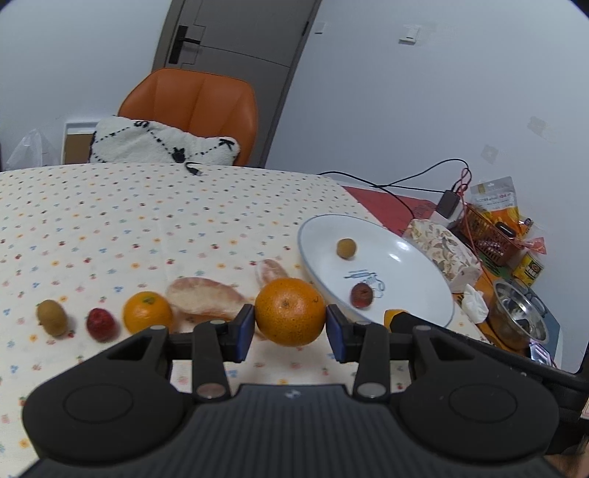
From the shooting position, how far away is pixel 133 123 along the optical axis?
63.9 cm

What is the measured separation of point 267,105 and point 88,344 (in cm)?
175.6

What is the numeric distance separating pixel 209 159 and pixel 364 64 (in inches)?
35.59

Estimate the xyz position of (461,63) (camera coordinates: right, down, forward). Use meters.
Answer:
(0.605, -0.652, 0.673)

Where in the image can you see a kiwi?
[52,317]

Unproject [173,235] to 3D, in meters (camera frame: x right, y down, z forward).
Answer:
(-0.132, -0.012, 0.286)

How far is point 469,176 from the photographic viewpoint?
0.72 metres

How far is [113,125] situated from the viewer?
62.1 centimetres

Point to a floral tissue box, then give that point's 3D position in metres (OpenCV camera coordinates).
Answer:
[441,246], at (0.235, 0.001, 0.384)

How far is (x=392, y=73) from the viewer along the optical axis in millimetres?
938

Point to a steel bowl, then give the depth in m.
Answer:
[522, 316], 0.341 m

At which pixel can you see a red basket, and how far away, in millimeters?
[493,235], 582 millimeters

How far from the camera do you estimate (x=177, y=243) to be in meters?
0.28

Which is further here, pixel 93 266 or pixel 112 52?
pixel 112 52

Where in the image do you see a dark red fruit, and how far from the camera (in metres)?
(362, 295), 0.266 metres

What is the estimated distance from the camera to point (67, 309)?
163 millimetres

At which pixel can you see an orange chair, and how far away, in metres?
(194, 103), 0.779 metres

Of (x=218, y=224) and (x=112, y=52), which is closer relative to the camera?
(x=218, y=224)

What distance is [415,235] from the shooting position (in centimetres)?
43.8

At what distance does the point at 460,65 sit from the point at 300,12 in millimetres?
1138

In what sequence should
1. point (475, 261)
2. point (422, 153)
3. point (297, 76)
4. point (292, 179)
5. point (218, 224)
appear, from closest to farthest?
point (218, 224), point (475, 261), point (292, 179), point (422, 153), point (297, 76)

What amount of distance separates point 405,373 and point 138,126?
32.69 inches

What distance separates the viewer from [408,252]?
0.36 meters
